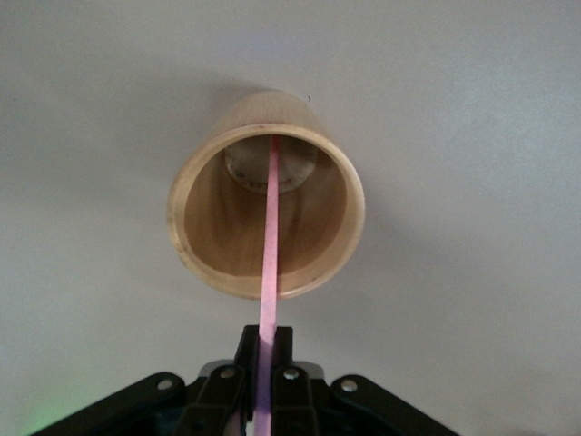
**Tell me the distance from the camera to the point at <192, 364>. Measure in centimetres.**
about 34.1 centimeters

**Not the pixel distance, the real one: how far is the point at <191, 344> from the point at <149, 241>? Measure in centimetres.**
about 11.4 centimeters

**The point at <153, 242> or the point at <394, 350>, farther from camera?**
the point at <394, 350>

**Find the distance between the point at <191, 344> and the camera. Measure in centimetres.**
about 32.9 centimeters

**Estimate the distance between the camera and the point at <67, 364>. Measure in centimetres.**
about 33.4 centimeters

